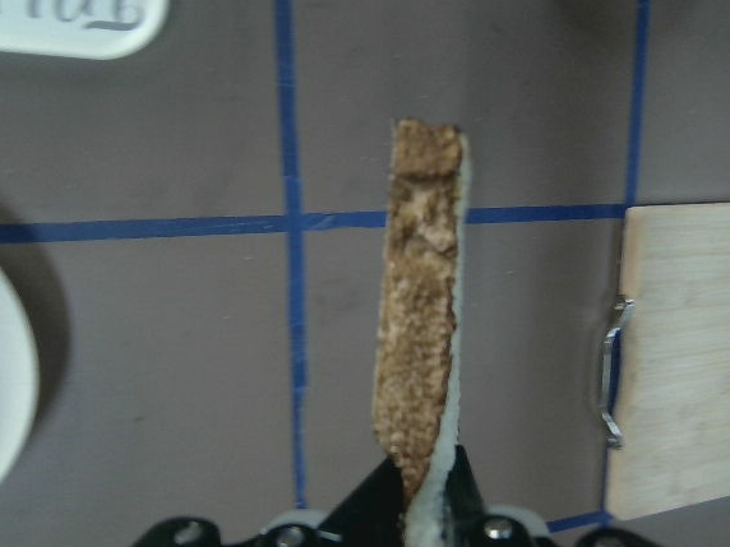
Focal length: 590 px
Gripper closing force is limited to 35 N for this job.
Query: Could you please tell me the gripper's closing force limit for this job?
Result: The closing force is limited to 35 N.
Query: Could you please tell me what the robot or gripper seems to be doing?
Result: The gripper seems to be holding up a long object above a taped surface, perhaps to move it.
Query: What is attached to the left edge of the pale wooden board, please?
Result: A shiny metal handle
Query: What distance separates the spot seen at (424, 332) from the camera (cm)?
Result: Around 13 centimeters.
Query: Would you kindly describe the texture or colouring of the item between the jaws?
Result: It has a mottled, rough-looking brown face with a pale edge along one side.
